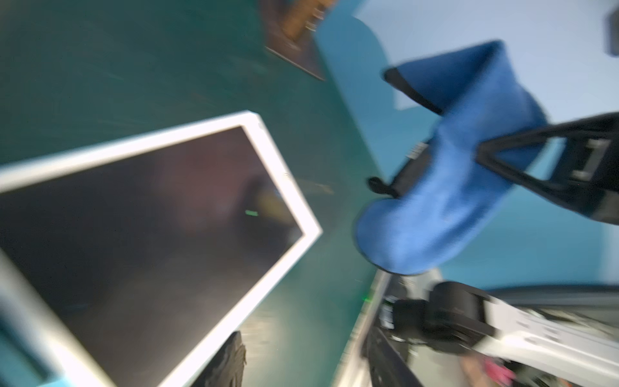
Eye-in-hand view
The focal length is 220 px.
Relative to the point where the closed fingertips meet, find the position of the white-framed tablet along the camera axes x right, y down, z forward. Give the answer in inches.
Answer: (-5.2, -1.4, 3.8)
